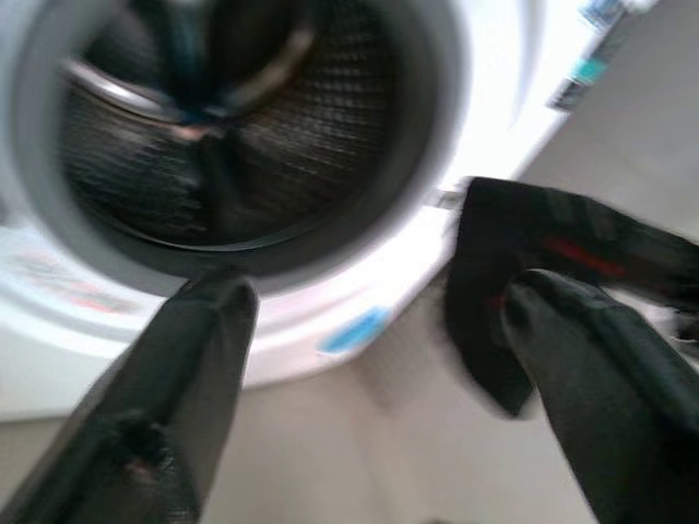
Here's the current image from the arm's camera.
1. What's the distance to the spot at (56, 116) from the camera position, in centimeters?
Approximately 27.8 centimeters.
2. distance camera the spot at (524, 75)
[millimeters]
Approximately 410 millimeters.
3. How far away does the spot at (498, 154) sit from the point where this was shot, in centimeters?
Approximately 48.4 centimeters.
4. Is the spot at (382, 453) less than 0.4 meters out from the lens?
No.
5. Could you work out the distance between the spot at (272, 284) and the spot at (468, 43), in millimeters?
Approximately 315 millimeters.
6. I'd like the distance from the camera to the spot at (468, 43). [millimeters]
Approximately 363 millimeters.
